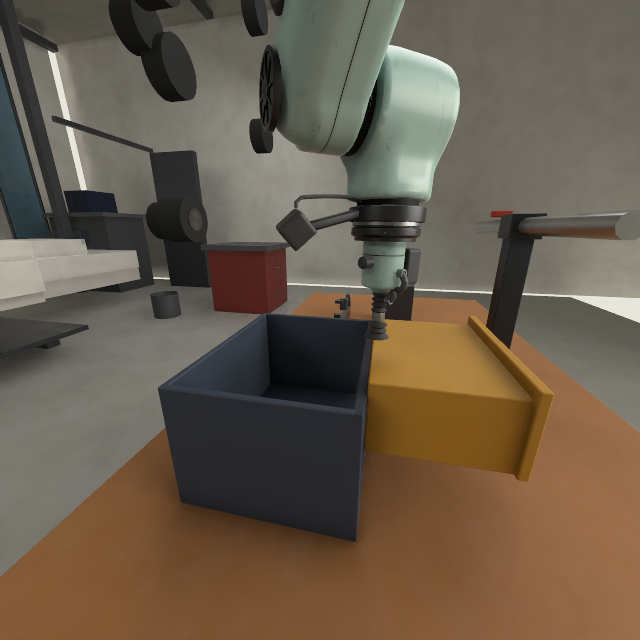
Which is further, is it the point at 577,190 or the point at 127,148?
the point at 127,148

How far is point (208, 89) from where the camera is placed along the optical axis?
4822mm

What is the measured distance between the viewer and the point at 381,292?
0.28 metres

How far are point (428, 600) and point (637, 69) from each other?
20.744ft

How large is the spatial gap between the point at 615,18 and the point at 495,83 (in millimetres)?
1394

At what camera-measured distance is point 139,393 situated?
1.86 meters

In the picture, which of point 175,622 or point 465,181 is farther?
point 465,181

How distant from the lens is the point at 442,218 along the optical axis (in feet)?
15.26

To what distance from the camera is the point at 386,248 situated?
252 millimetres

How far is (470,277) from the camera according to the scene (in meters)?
4.83

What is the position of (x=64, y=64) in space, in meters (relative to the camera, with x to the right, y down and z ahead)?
(-4.726, -4.726, 5.218)

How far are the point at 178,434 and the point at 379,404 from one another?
20.5 cm

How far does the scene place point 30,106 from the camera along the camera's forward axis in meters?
3.89

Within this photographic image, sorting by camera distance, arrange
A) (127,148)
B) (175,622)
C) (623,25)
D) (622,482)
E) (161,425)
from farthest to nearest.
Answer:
(127,148) → (623,25) → (161,425) → (622,482) → (175,622)

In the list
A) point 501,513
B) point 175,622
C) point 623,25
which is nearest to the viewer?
point 175,622

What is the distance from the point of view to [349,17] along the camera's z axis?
0.501ft

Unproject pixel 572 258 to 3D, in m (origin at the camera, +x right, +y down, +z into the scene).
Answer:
(3.967, -0.966, 4.432)

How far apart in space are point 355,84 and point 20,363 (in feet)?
10.62

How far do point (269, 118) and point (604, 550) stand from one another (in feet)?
1.59

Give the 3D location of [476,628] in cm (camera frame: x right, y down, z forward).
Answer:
(12.2, 24.1, 22.0)

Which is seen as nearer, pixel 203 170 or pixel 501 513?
pixel 501 513

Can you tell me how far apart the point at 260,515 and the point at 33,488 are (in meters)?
1.52

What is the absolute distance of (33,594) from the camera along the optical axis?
24.1cm
